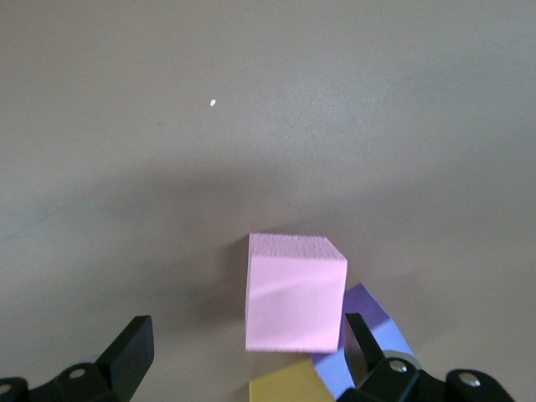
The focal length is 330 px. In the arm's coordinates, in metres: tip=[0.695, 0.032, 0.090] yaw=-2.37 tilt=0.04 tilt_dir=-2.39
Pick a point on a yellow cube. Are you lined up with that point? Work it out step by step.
Yellow cube: pixel (285, 389)
Where the gripper would land: (249, 292)
Offset right in the picture ≈ 0.024 m
Offset up in the picture ≈ -0.094 m
Picture right, in the arm's axes = (cos(yaw), sin(yaw)) = (cos(-2.37), sin(-2.37)) = (-0.717, -0.697)
Picture up, in the arm's axes = (-sin(yaw), cos(yaw)) = (0.697, -0.717)
Move = offset right × picture right + offset up × picture up = 0.024 × (-0.717, -0.697) + (-0.094) × (0.697, -0.717) = (-0.083, 0.051) m
Goal = tip + move = (0.695, 0.032) + (-0.083, 0.051) = (0.612, 0.083) m
Length of the move = √((-0.083)² + 0.051²) = 0.097 m
Lined up (within 0.02 m)? 0.097 ≥ 0.02, so no
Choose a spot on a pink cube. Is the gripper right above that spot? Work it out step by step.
Pink cube: pixel (295, 291)
Where the gripper would land: (249, 292)
Offset right in the picture ≈ 0.028 m
Offset up in the picture ≈ -0.002 m
Picture right, in the arm's axes = (cos(yaw), sin(yaw)) = (cos(-2.37), sin(-2.37)) = (-0.717, -0.697)
Picture up, in the arm's axes = (-sin(yaw), cos(yaw)) = (0.697, -0.717)
Move = offset right × picture right + offset up × picture up = 0.028 × (-0.717, -0.697) + (-0.002) × (0.697, -0.717) = (-0.021, -0.018) m
Goal = tip + move = (0.695, 0.032) + (-0.021, -0.018) = (0.674, 0.014) m
Length of the move = √((-0.021)² + (-0.018)²) = 0.028 m
Lined up (within 0.02 m)? 0.028 ≥ 0.02, so no
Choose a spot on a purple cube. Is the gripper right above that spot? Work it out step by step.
Purple cube: pixel (389, 334)
Where the gripper would land: (249, 292)
Offset right in the picture ≈ 0.090 m
Offset up in the picture ≈ -0.035 m
Picture right, in the arm's axes = (cos(yaw), sin(yaw)) = (cos(-2.37), sin(-2.37)) = (-0.717, -0.697)
Picture up, in the arm's axes = (-sin(yaw), cos(yaw)) = (0.697, -0.717)
Move = offset right × picture right + offset up × picture up = 0.090 × (-0.717, -0.697) + (-0.035) × (0.697, -0.717) = (-0.089, -0.038) m
Goal = tip + move = (0.695, 0.032) + (-0.089, -0.038) = (0.606, -0.006) m
Length of the move = √((-0.089)² + (-0.038)²) = 0.097 m
Lined up (within 0.02 m)? 0.097 ≥ 0.02, so no
